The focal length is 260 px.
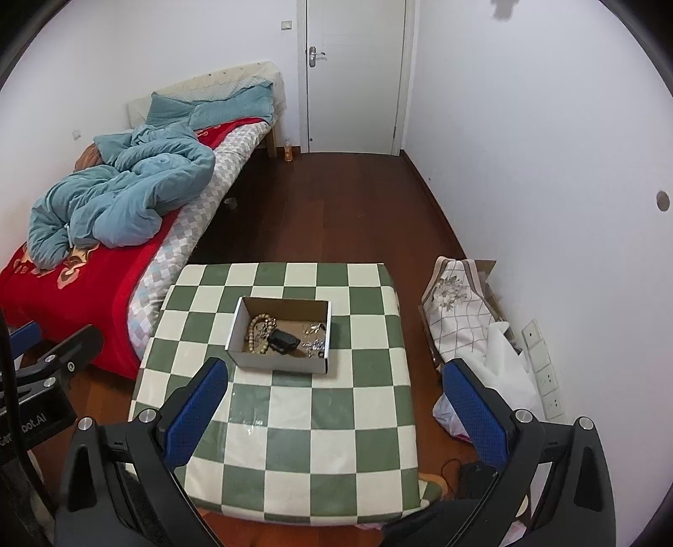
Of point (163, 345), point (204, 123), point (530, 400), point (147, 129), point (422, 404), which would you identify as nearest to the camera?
point (163, 345)

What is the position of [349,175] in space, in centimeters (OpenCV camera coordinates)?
(11.1, -87.4, 192.0)

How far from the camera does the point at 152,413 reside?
6.4 centimetres

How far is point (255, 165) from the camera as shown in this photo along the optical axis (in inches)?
81.09

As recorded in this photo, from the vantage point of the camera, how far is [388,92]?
175.7 centimetres

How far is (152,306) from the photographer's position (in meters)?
0.560

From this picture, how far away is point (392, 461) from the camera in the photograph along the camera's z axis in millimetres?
362

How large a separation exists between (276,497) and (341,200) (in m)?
1.648

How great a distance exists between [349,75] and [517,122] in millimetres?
1611

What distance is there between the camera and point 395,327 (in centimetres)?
54.0

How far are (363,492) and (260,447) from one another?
192 mm

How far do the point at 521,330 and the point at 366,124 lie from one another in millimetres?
2088

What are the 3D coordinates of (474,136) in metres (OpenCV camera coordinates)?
(0.691, -0.743, 0.998)

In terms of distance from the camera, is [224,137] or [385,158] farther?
[385,158]

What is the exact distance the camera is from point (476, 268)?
86.3 cm

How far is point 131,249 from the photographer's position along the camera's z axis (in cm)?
61.8

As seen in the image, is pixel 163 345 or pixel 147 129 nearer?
pixel 163 345

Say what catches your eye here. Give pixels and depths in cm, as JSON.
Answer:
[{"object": "bench", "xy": [295, 421], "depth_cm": 40.9}, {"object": "box", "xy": [280, 364], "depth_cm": 44.6}]
